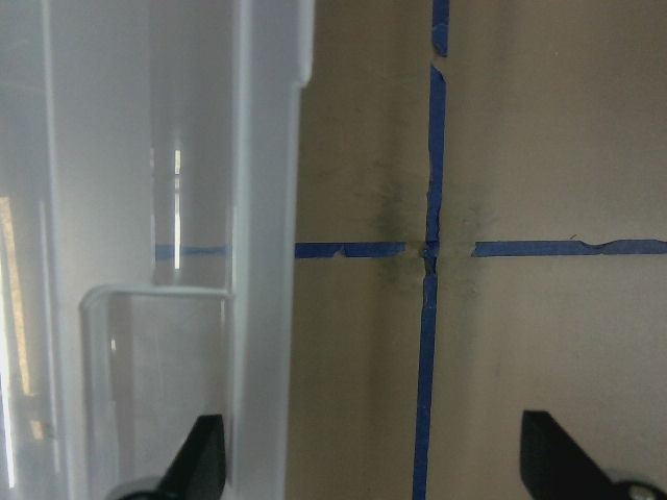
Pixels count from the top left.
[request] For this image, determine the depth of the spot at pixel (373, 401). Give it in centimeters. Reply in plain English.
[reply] Along the camera's viewing axis, the spot at pixel (373, 401) is 33.6 centimeters out.
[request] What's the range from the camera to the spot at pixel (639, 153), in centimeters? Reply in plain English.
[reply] The camera is separated from the spot at pixel (639, 153) by 31.6 centimeters.
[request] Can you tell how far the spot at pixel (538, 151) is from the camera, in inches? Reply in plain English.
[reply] From the viewpoint of this photo, the spot at pixel (538, 151) is 12.3 inches away.
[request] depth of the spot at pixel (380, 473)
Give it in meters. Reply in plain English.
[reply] The spot at pixel (380, 473) appears at a camera distance of 0.347 meters.
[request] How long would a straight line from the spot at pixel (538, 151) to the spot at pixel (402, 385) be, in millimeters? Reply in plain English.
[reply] In the real scene, the spot at pixel (538, 151) and the spot at pixel (402, 385) are separated by 181 millimeters, point to point.
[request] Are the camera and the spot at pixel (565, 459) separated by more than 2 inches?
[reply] yes
